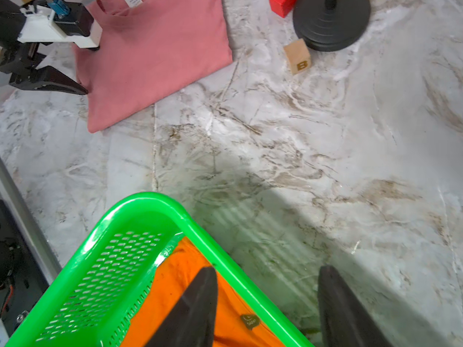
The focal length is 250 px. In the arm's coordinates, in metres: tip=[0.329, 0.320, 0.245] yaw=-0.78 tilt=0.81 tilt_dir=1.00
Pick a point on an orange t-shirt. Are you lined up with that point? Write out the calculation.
Orange t-shirt: pixel (238, 342)
Spot straight below the gripper: (309, 242)
Gap right in the picture ≈ -0.080 m
Gap up in the picture ≈ -0.096 m
Picture right, in the arm's axes = (cos(yaw), sin(yaw)) = (cos(-0.78), sin(-0.78)) = (0.711, -0.703)
Picture up, in the arm's axes = (-sin(yaw), cos(yaw)) = (0.703, 0.711)
Move = gap right × picture right + gap up × picture up = -0.080 × (0.711, -0.703) + (-0.096) × (0.703, 0.711) = (-0.124, -0.012) m
New position = tip + move = (0.329, 0.320) + (-0.124, -0.012) = (0.205, 0.308) m
Distance to move = √((-0.124)² + (-0.012)²) = 0.125 m
Lined up (within 0.02 m)? 0.125 ≥ 0.02, so no
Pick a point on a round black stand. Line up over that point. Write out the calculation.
Round black stand: pixel (333, 8)
Spot straight below the gripper: (309, 242)
Gap right in the picture ≈ 0.049 m
Gap up in the picture ≈ 0.293 m
Picture right, in the arm's axes = (cos(yaw), sin(yaw)) = (cos(-0.78), sin(-0.78)) = (0.711, -0.703)
Picture up, in the arm's axes = (-sin(yaw), cos(yaw)) = (0.703, 0.711)
Move = gap right × picture right + gap up × picture up = 0.049 × (0.711, -0.703) + 0.293 × (0.703, 0.711) = (0.241, 0.174) m
New position = tip + move = (0.329, 0.320) + (0.241, 0.174) = (0.570, 0.494) m
Distance to move = √(0.241² + 0.174²) = 0.297 m
Lined up to begin with (within 0.02 m)? 0.297 ≥ 0.02, so no
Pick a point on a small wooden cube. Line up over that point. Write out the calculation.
Small wooden cube: pixel (297, 50)
Spot straight below the gripper: (309, 242)
Gap right in the picture ≈ -0.004 m
Gap up in the picture ≈ 0.232 m
Picture right, in the arm's axes = (cos(yaw), sin(yaw)) = (cos(-0.78), sin(-0.78)) = (0.711, -0.703)
Picture up, in the arm's axes = (-sin(yaw), cos(yaw)) = (0.703, 0.711)
Move = gap right × picture right + gap up × picture up = -0.004 × (0.711, -0.703) + 0.232 × (0.703, 0.711) = (0.160, 0.168) m
New position = tip + move = (0.329, 0.320) + (0.160, 0.168) = (0.489, 0.488) m
Distance to move = √(0.160² + 0.168²) = 0.232 m
Lined up to begin with (within 0.02 m)? 0.232 ≥ 0.02, so no
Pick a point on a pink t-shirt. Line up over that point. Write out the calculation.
Pink t-shirt: pixel (164, 45)
Spot straight below the gripper: (309, 242)
Gap right in the picture ≈ -0.224 m
Gap up in the picture ≈ 0.282 m
Picture right, in the arm's axes = (cos(yaw), sin(yaw)) = (cos(-0.78), sin(-0.78)) = (0.711, -0.703)
Picture up, in the arm's axes = (-sin(yaw), cos(yaw)) = (0.703, 0.711)
Move = gap right × picture right + gap up × picture up = -0.224 × (0.711, -0.703) + 0.282 × (0.703, 0.711) = (0.039, 0.358) m
New position = tip + move = (0.329, 0.320) + (0.039, 0.358) = (0.368, 0.678) m
Distance to move = √(0.039² + 0.358²) = 0.360 m
Lined up to begin with (within 0.02 m)? 0.360 ≥ 0.02, so no
